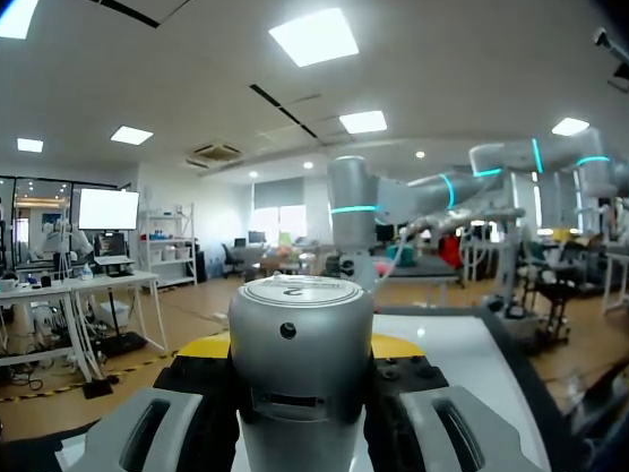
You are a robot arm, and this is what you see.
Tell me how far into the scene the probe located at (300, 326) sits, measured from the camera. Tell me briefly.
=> The probe located at (300, 326) is at a depth of 2.7 in.
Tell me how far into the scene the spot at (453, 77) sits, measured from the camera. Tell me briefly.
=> The spot at (453, 77) is at a depth of 71.6 in.
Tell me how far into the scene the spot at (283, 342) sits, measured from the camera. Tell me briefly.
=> The spot at (283, 342) is at a depth of 2.7 in.
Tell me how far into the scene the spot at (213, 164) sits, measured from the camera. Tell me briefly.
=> The spot at (213, 164) is at a depth of 184.8 in.
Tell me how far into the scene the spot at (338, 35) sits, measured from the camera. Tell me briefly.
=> The spot at (338, 35) is at a depth of 55.0 in.
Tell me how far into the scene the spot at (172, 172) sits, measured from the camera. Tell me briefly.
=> The spot at (172, 172) is at a depth of 175.9 in.
